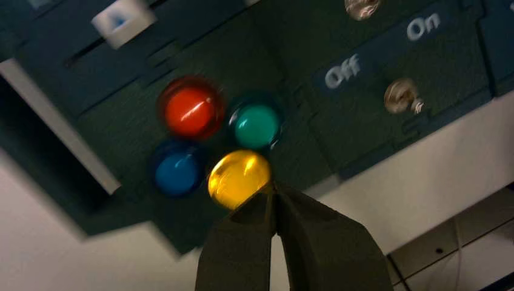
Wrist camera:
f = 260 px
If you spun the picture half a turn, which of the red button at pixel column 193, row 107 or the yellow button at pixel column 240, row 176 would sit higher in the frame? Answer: The yellow button.
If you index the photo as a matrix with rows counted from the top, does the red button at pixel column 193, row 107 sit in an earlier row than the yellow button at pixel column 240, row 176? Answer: Yes.
